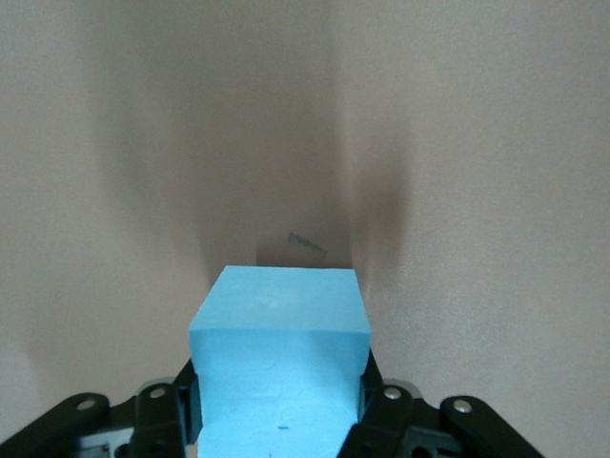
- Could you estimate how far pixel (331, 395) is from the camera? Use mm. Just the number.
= 122
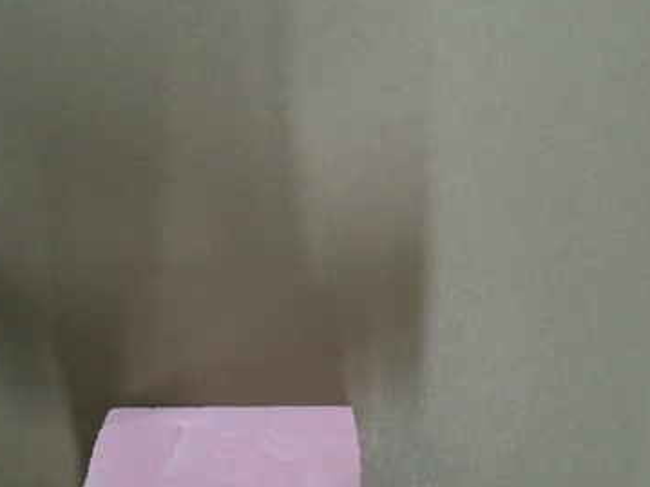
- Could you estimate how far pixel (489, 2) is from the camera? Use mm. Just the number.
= 168
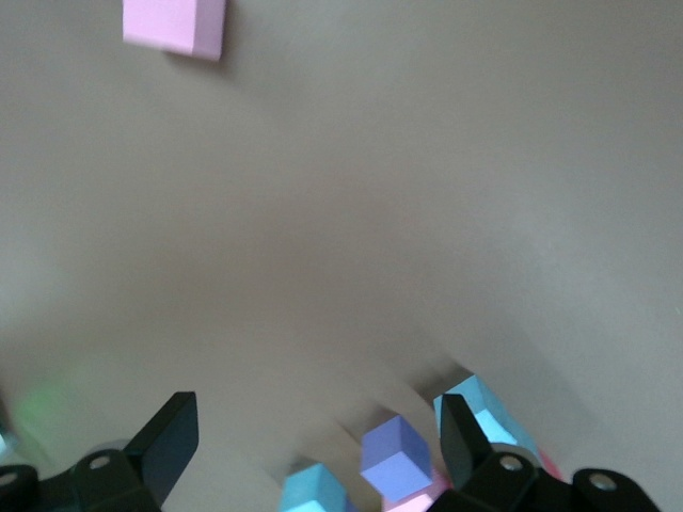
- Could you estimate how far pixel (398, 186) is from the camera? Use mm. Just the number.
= 416
